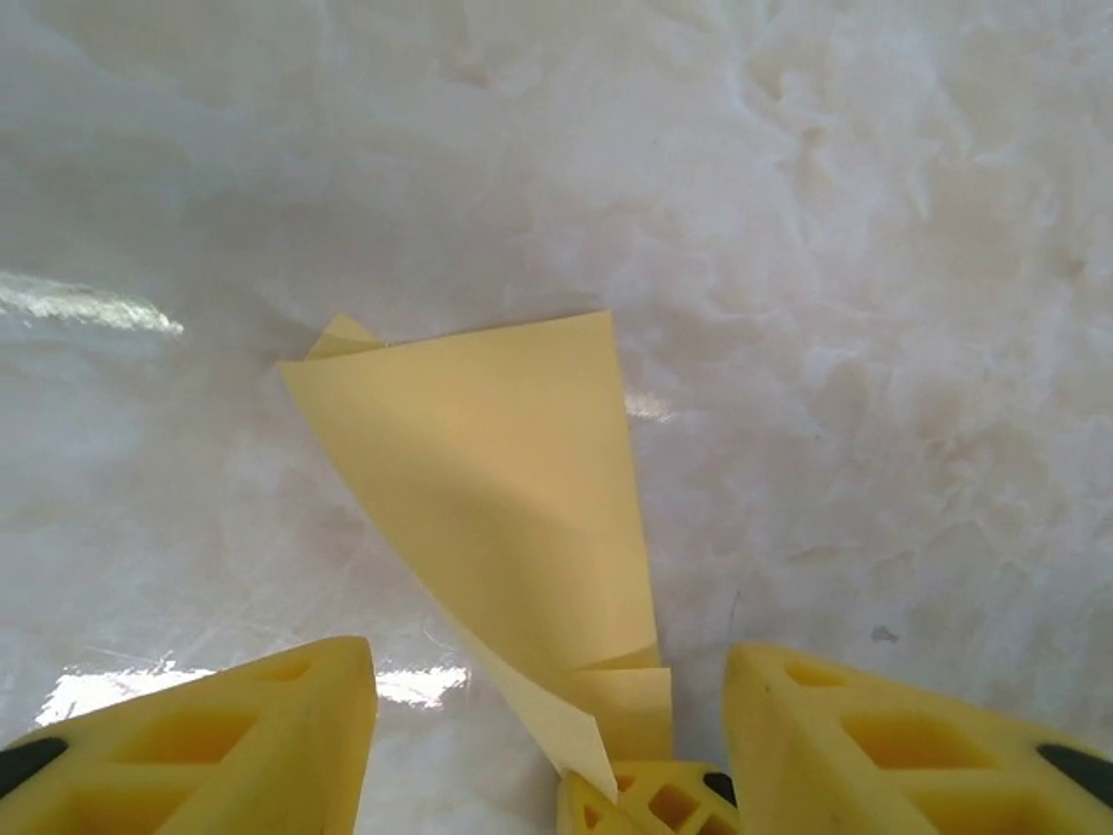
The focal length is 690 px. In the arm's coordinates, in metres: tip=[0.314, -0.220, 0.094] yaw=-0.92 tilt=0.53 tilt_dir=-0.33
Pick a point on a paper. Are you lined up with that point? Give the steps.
Paper: at (496, 470)
Going straight down, the gripper lands at: (402, 511)
Offset right in the image ≈ 0.024 m
Offset up in the image ≈ 0.008 m
Image right, in the arm's axes = (cos(yaw), sin(yaw)) = (cos(-0.92), sin(-0.92)) = (0.606, -0.796)
Image up, in the arm's axes = (-sin(yaw), cos(yaw)) = (0.796, 0.606)
Move = offset right · image right + offset up · image up = 0.024 · (0.606, -0.796) + 0.008 · (0.796, 0.606) = (0.021, -0.014) m
Target = tip + move = (0.314, -0.220) + (0.021, -0.014) = (0.335, -0.234) m
Length of the move = √(0.021² + (-0.014)²) = 0.025 m
Lined up (within 0.02 m)? 0.025 ≥ 0.02, so no
